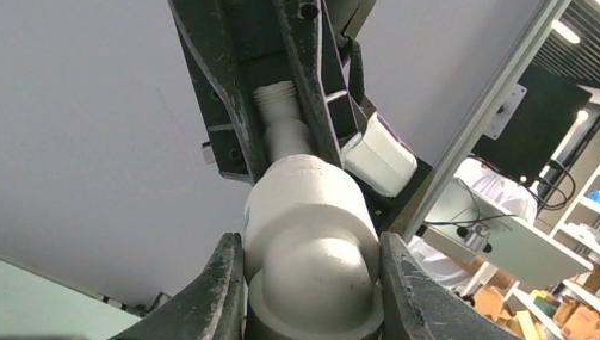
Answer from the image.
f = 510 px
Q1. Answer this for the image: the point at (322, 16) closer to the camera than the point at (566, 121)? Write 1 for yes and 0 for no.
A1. 1

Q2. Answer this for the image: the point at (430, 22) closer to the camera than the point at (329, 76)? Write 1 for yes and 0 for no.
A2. 0

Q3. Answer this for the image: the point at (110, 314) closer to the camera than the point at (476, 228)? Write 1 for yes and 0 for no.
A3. 1

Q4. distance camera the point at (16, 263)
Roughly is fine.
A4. 82 centimeters

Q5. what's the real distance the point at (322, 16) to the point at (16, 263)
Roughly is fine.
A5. 77 centimeters

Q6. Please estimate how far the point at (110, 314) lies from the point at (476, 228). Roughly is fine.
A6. 71 centimeters

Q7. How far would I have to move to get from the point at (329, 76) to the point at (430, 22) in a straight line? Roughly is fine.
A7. 60 centimeters

